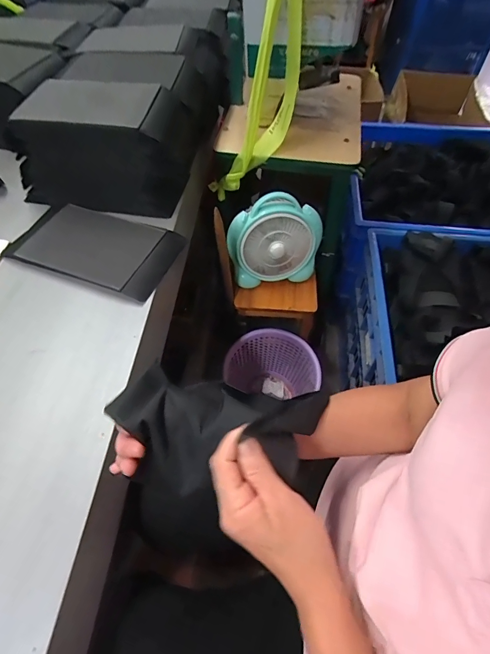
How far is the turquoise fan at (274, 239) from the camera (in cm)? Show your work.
Edge pixels: (274, 191), (274, 282)
Real span ≈ 23.5 cm
Span in the image = 282 - 191 = 91 px
Focal length ≈ 360 px
Depth = focal length · real span / span in the image = 360 · 23.5 / 91 = 93.0 cm
